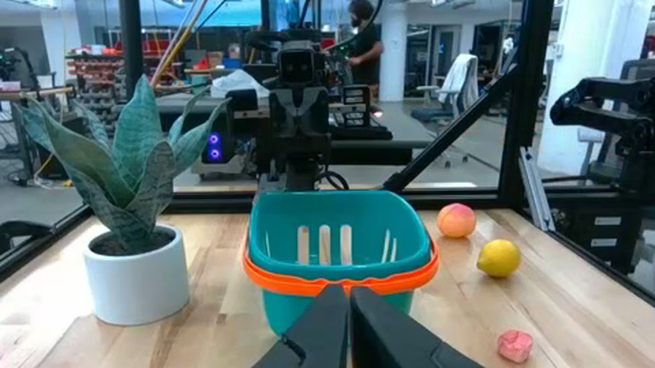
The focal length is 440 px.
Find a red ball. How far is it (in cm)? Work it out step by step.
Position in the image: (456, 220)
Endpoints: (437, 220), (475, 220)
Size in pixels = 475 − 437 = 38 px
True size ≈ 5.2 cm
Depth = focal length × true size / size in pixels = 440 × 5.2 / 38 = 60.2 cm
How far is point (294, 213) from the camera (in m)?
0.521
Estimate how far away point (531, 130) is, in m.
0.718
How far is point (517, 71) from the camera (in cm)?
68.6
